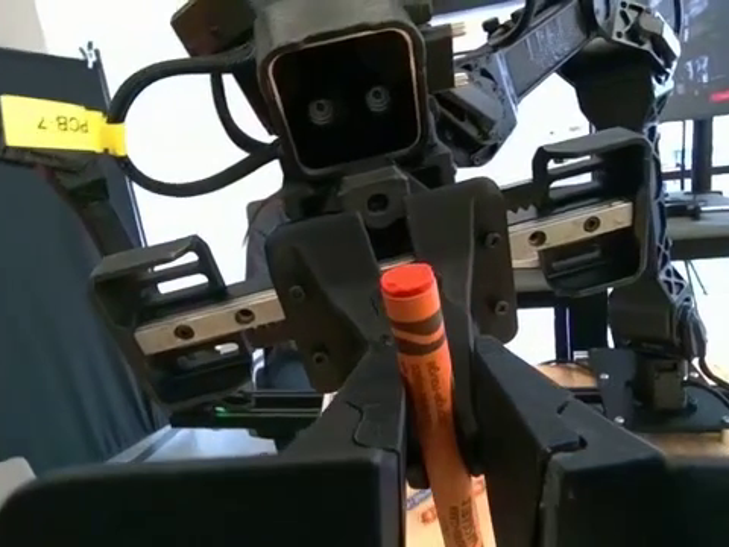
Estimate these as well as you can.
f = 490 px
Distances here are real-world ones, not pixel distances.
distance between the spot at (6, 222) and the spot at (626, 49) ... 166.3 cm
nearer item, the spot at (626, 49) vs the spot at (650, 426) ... The spot at (626, 49)
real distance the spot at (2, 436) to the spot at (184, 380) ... 156.8 cm
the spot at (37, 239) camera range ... 156.4 cm
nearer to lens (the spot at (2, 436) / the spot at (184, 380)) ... The spot at (184, 380)
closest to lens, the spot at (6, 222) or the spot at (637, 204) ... The spot at (637, 204)
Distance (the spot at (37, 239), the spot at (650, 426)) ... 169.5 cm
